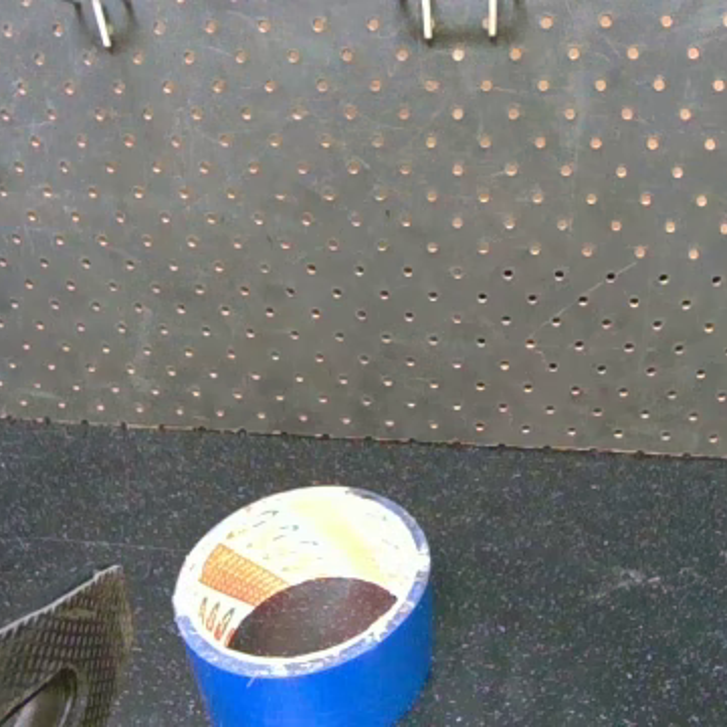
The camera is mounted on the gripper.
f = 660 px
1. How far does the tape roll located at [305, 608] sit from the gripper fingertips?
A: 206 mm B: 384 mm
A
